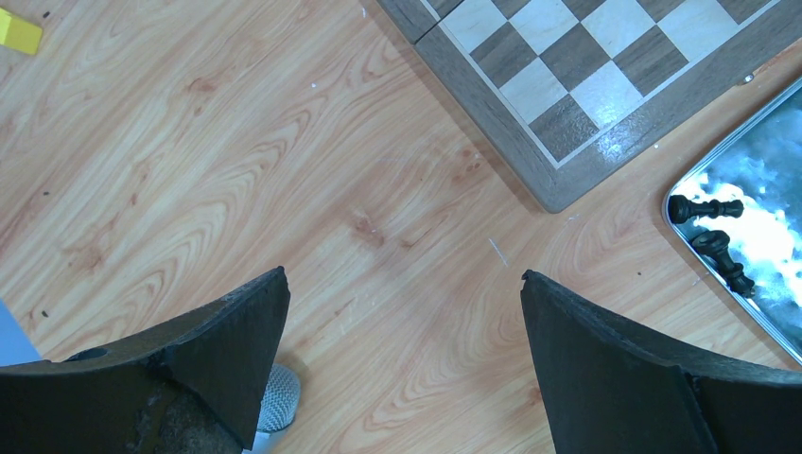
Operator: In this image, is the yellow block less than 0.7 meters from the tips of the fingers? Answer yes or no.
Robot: Yes
